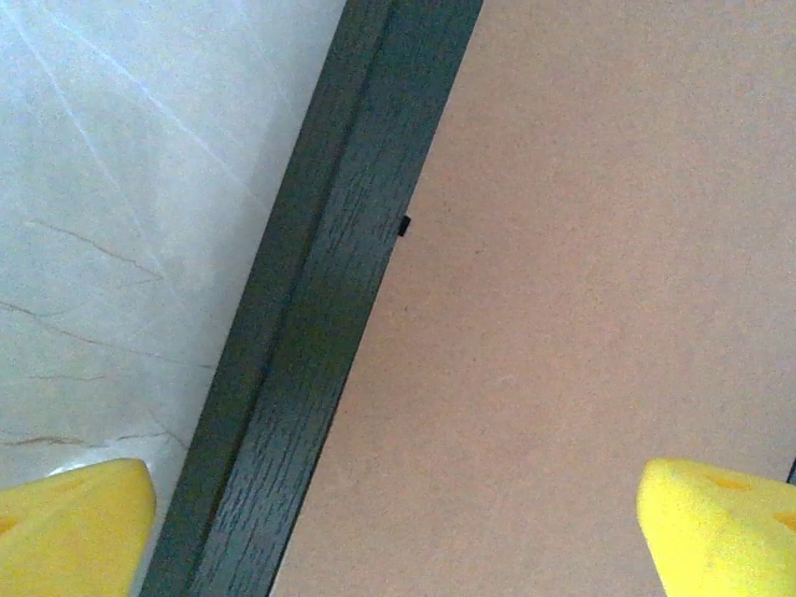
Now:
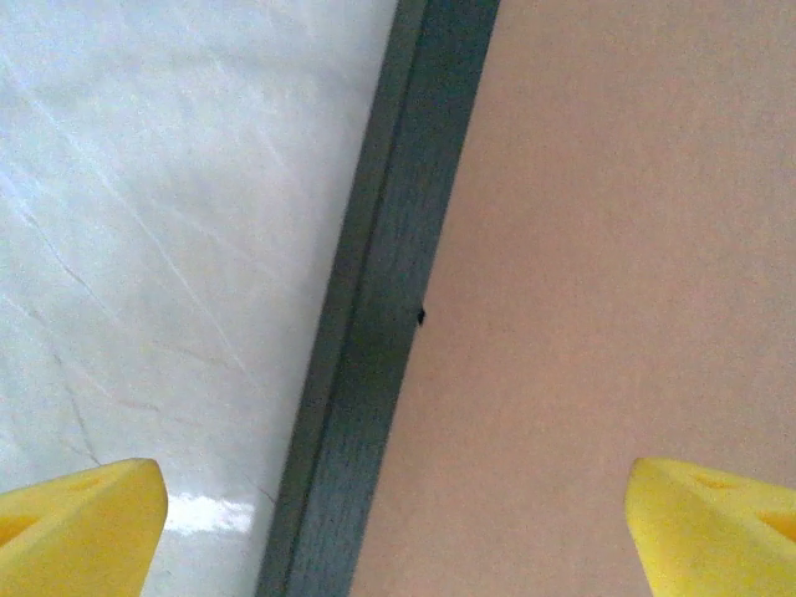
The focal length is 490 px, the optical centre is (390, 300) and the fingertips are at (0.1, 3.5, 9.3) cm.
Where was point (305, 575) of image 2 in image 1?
[227, 538]
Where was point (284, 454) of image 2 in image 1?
[203, 394]
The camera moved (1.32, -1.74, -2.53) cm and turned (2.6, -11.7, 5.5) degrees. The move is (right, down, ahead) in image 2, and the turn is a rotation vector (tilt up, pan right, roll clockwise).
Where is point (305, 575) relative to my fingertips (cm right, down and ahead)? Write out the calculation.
Match in image 1: (227, 538)
Lens distortion: small
Corrected for the turn = (227, 538) rotated by (-2.6, 11.7, -5.5) degrees = (354, 565)
Parallax in x = 354 - 305 = 49 px
Pixels from centre = 354 - 390 = -36 px
Depth = (focal length * move right - pixels from centre * move ahead) / parallax = (490 * 1.32 - (-36) * (-2.53)) / 49 = (646.8 - 91.08) / 49 = 555.72 / 49 = 11.3 cm
Right of the camera = (x - centre x) * depth / focal length = (305 - 390) * 11.3 / 490 = -2.0 cm
Down from the camera = (y - centre y) * depth / focal length = (575 - 300) * 11.3 / 490 = 6.3 cm
Offset = (right, down, depth) - fingertips = (-2.0, 6.3, 11.3) - (0.1, 3.5, 9.3) = (-2.1, 2.8, 2.0) cm
Between the fingers? no
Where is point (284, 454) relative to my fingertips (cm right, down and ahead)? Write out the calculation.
Match in image 1: (203, 394)
Lens distortion: small
Corrected for the turn = (203, 394) rotated by (-2.6, 11.7, -5.5) degrees = (320, 424)
Parallax in x = 320 - 284 = 36 px
Pixels from centre = 320 - 390 = -70 px
Depth = (focal length * move right - pixels from centre * move ahead) / parallax = (490 * 1.32 - (-70) * (-2.53)) / 36 = (646.8 - 177.1) / 36 = 469.7 / 36 = 13.0 cm
Right of the camera = (x - centre x) * depth / focal length = (284 - 390) * 13.0 / 490 = -2.8 cm
Down from the camera = (y - centre y) * depth / focal length = (454 - 300) * 13.0 / 490 = 4.1 cm
Offset = (right, down, depth) - fingertips = (-2.8, 4.1, 13.0) - (0.1, 3.5, 9.3) = (-2.9, 0.6, 3.7) cm
Between the fingers? no
